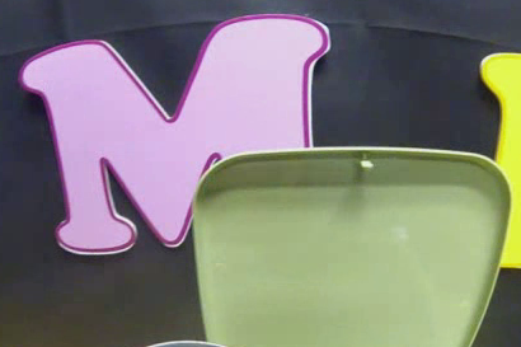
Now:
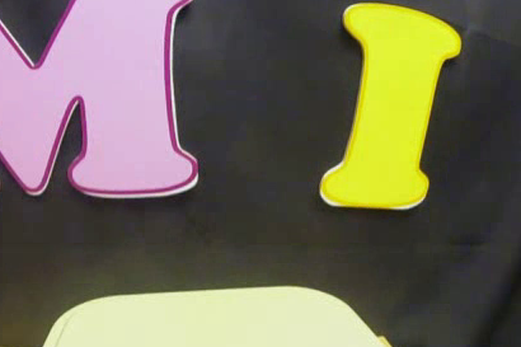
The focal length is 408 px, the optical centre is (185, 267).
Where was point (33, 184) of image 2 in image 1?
[171, 237]
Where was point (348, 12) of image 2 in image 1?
[485, 63]
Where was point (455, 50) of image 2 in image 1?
out of view
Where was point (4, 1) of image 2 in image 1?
[130, 46]
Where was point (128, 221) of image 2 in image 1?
hidden
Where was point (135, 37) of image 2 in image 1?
[272, 91]
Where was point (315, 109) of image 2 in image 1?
hidden
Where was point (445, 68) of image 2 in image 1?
out of view
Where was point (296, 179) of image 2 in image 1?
hidden
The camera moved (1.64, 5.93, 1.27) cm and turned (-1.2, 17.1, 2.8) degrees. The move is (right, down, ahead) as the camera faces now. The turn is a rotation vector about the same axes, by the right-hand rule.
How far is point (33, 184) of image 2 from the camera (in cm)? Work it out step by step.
Same point in image 1: (171, 237)
Lens distortion: too large to triangulate
Estimated depth ≈ 44.9 cm
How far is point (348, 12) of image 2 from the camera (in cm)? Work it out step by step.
Same point in image 1: (485, 63)
Lens distortion: too large to triangulate
Estimated depth ≈ 33.5 cm
